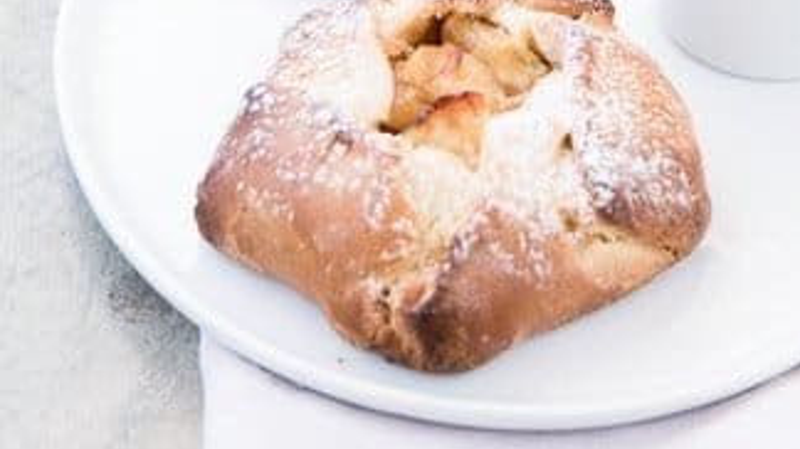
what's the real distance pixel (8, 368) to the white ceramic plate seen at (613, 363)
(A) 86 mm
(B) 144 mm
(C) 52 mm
B
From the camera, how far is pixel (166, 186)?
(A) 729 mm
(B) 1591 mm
A
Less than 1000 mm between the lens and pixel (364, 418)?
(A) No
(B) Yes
B
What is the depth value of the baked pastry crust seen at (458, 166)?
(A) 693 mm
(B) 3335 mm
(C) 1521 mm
A
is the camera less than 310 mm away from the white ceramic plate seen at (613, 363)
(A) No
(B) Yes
A
